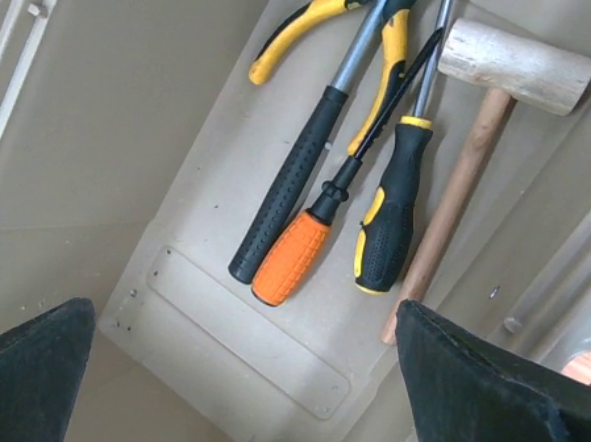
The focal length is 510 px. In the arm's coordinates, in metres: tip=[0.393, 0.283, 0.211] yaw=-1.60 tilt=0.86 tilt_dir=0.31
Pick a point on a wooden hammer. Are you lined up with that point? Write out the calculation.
Wooden hammer: at (536, 73)
Where the gripper would land if it went straight down: (351, 262)
Offset right in the image ≈ 0.093 m
Offset up in the image ≈ 0.100 m
Image right, in the arm's axes = (cos(yaw), sin(yaw)) = (cos(-1.60), sin(-1.60)) = (-0.029, -1.000)
Image up, in the arm's axes = (-sin(yaw), cos(yaw)) = (1.000, -0.029)
Move = offset right · image right + offset up · image up = 0.093 · (-0.029, -1.000) + 0.100 · (1.000, -0.029) = (0.097, -0.096) m
Goal = tip + move = (0.393, 0.283) + (0.097, -0.096) = (0.490, 0.187) m
Distance to move = √(0.097² + (-0.096)²) = 0.136 m
Lined up (within 0.02 m)? 0.136 ≥ 0.02, so no
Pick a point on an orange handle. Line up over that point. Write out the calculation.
Orange handle: at (292, 253)
Where the gripper would land if it went straight down: (351, 262)
Offset right in the image ≈ -0.035 m
Offset up in the image ≈ 0.004 m
Image right, in the arm's axes = (cos(yaw), sin(yaw)) = (cos(-1.60), sin(-1.60)) = (-0.029, -1.000)
Image up, in the arm's axes = (-sin(yaw), cos(yaw)) = (1.000, -0.029)
Move = offset right · image right + offset up · image up = -0.035 · (-0.029, -1.000) + 0.004 · (1.000, -0.029) = (0.005, 0.035) m
Goal = tip + move = (0.393, 0.283) + (0.005, 0.035) = (0.398, 0.318) m
Distance to move = √(0.005² + 0.035²) = 0.035 m
Lined up to begin with (within 0.02 m)? 0.035 ≥ 0.02, so no
